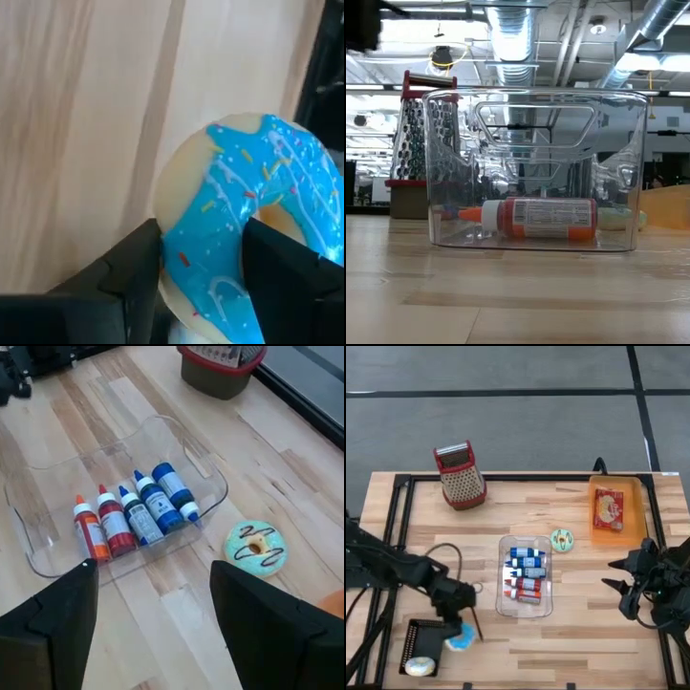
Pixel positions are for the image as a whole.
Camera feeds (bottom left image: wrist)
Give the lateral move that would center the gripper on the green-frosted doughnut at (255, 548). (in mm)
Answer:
right 167 mm
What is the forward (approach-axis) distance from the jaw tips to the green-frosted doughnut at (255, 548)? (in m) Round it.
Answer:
~0.29 m
